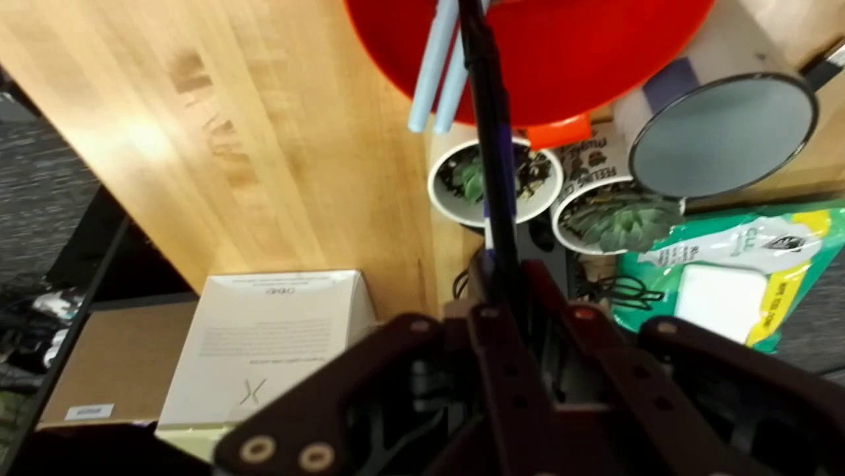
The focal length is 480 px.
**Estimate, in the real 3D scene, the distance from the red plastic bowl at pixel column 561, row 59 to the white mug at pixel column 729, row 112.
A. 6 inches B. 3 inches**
B

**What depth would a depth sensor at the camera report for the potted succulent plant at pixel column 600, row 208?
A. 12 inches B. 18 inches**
A

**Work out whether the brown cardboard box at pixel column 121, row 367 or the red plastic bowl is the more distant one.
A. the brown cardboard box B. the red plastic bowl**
A

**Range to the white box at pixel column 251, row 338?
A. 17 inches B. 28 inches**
A

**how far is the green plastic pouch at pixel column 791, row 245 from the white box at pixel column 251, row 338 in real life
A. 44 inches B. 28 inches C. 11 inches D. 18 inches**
D

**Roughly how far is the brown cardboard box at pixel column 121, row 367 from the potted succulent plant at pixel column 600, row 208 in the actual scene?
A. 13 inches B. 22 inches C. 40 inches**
C

